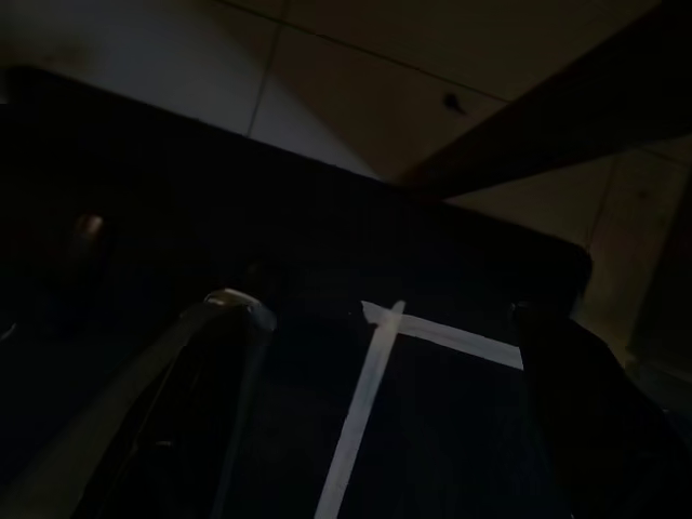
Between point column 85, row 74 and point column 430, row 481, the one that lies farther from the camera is point column 430, row 481.
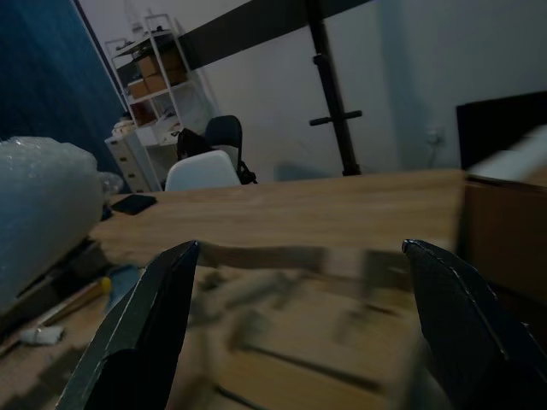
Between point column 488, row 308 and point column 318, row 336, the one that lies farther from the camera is point column 318, row 336.
